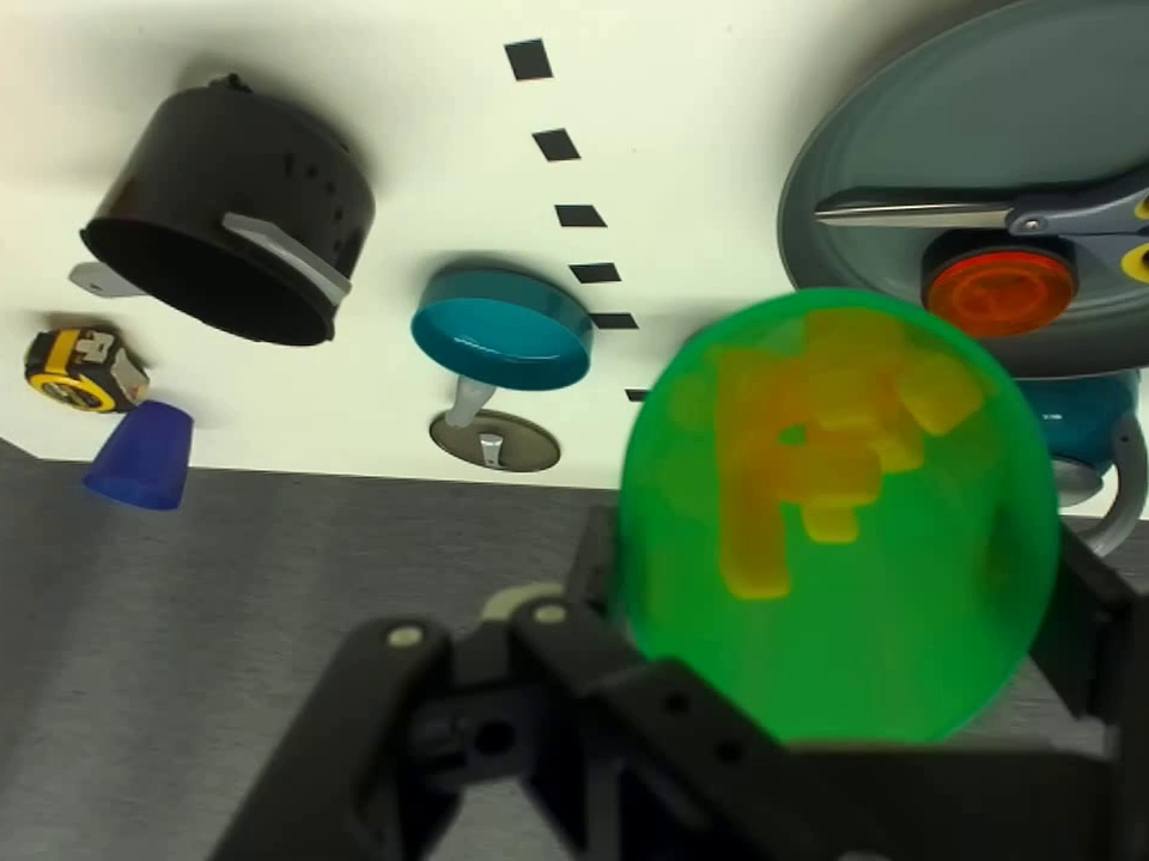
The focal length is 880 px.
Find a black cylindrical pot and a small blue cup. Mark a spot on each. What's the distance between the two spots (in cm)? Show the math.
Black cylindrical pot: pixel (244, 179), depth ≈ 38.1 cm
Small blue cup: pixel (145, 457), depth ≈ 70.1 cm
Offset across the image ≈ 25.8 cm
Depth offset = 70.1 - 38.1 = 32.0 cm
Distance = sqrt(offset across the image^2 + depth offset^2) = sqrt(25.8^2 + 32.0^2) = 41.1 cm
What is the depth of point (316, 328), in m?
0.441
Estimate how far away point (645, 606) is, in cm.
15.4
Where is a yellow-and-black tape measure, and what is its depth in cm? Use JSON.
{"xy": [85, 370], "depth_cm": 60.4}
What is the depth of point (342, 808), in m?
0.085
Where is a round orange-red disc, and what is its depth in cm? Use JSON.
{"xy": [1002, 293], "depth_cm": 43.1}
